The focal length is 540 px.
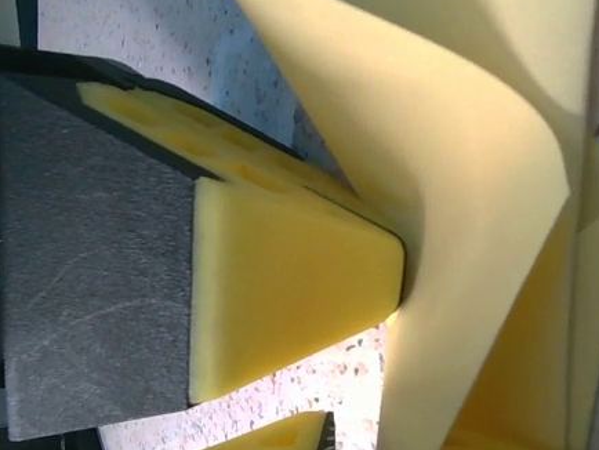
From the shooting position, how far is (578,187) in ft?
0.220

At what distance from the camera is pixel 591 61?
6.8cm

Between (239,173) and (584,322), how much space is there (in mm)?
58

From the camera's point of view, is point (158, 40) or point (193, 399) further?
point (158, 40)

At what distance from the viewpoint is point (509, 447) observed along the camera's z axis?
0.231ft

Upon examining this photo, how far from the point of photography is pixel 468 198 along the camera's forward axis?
0.261 feet

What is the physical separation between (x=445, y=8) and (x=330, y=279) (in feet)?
0.151

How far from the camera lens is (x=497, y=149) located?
75 mm

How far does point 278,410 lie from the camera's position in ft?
0.490

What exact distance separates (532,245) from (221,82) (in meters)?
0.123

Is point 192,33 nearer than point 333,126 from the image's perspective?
No

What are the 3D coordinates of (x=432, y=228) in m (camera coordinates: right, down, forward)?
(0.022, 0.001, 0.088)

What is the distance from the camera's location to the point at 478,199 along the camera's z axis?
0.255 feet

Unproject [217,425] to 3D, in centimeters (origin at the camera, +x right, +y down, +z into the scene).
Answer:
(-2.8, 7.0, 18.9)

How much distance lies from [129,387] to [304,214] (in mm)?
37

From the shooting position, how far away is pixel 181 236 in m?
0.077

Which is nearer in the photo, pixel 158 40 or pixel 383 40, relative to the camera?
pixel 383 40

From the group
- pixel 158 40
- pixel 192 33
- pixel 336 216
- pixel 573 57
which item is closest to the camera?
pixel 573 57

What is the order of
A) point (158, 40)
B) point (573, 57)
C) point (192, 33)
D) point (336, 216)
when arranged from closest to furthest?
point (573, 57)
point (336, 216)
point (192, 33)
point (158, 40)

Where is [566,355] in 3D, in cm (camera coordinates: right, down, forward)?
(3.6, 1.8, 7.0)

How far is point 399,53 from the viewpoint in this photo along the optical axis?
0.087 meters

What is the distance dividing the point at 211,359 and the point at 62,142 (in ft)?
0.121
